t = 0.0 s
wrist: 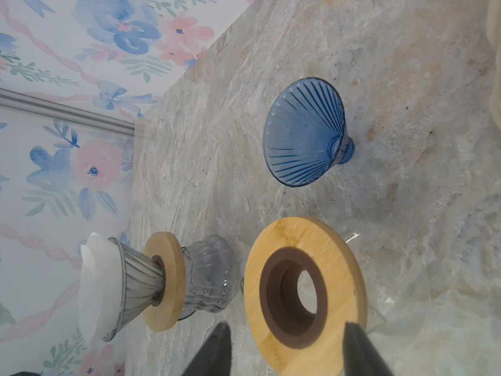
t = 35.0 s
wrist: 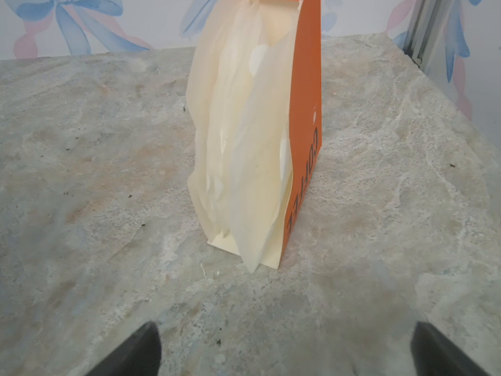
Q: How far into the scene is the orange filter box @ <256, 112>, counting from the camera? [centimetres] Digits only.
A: 14.3
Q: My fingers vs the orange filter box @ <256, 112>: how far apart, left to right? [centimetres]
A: left: 1.5
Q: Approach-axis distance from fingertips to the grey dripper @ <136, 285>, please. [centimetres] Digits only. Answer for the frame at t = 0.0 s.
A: 16.3
